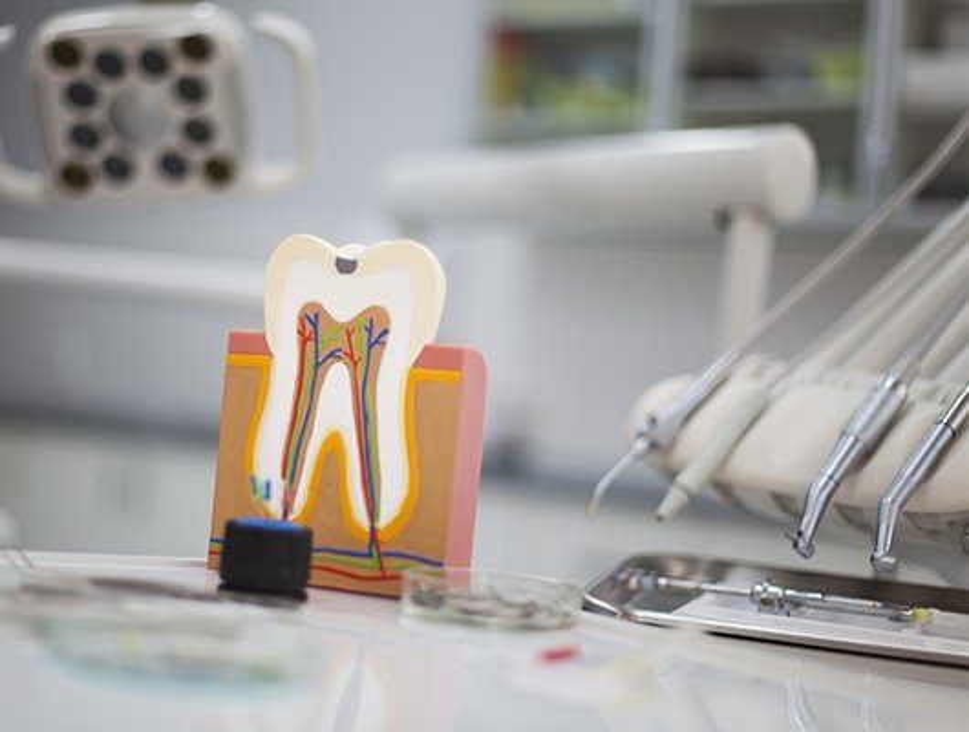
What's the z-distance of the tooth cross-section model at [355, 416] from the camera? The tooth cross-section model at [355, 416] sits about 94.2 centimeters away.
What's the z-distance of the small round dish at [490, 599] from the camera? The small round dish at [490, 599] sits about 88.4 centimeters away.
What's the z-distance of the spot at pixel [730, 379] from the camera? The spot at pixel [730, 379] sits about 116.6 centimeters away.
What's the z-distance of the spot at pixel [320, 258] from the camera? The spot at pixel [320, 258] sits about 97.0 centimeters away.
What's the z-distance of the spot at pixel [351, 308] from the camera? The spot at pixel [351, 308] sits about 95.6 centimeters away.
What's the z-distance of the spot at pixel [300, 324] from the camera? The spot at pixel [300, 324] sits about 96.6 centimeters away.
